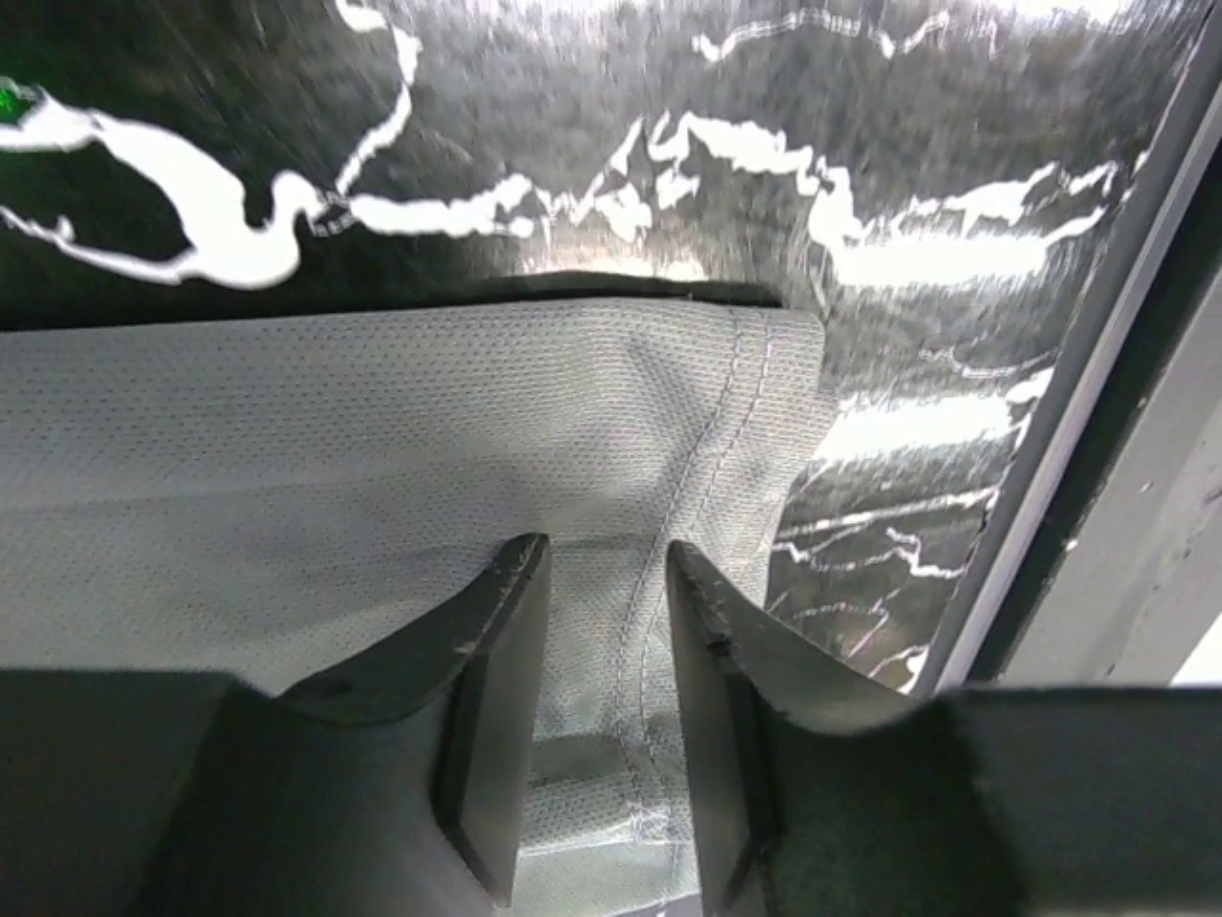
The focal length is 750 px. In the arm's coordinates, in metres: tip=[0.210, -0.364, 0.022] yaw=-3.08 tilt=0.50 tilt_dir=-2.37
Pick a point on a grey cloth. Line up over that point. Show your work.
Grey cloth: at (243, 497)
Going straight down, the gripper lands at: (593, 544)
Gap right in the image ≈ -0.061 m
Gap up in the image ≈ 0.026 m
Image right, in the arm's axes = (cos(yaw), sin(yaw)) = (cos(-3.08), sin(-3.08)) = (-0.998, -0.062)
Image up, in the arm's axes = (-sin(yaw), cos(yaw)) = (0.062, -0.998)
Move = gap right * image right + gap up * image up = -0.061 * (-0.998, -0.062) + 0.026 * (0.062, -0.998) = (0.062, -0.022) m
Goal = tip + move = (0.210, -0.364) + (0.062, -0.022) = (0.272, -0.386) m
Distance to move = sqrt(0.062^2 + (-0.022)^2) = 0.066 m
Lined up before moving (within 0.02 m)? 0.066 >= 0.02, so no
